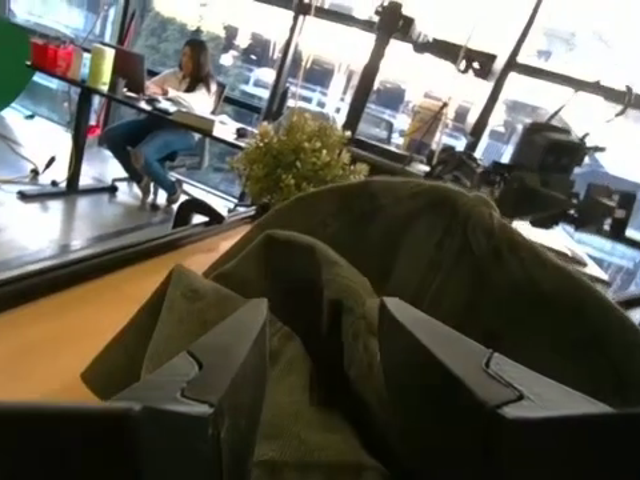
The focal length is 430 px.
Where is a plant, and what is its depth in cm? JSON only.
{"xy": [295, 159], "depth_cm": 54.7}
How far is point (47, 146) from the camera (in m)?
3.411
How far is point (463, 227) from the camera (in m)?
0.189
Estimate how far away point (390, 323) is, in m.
0.092
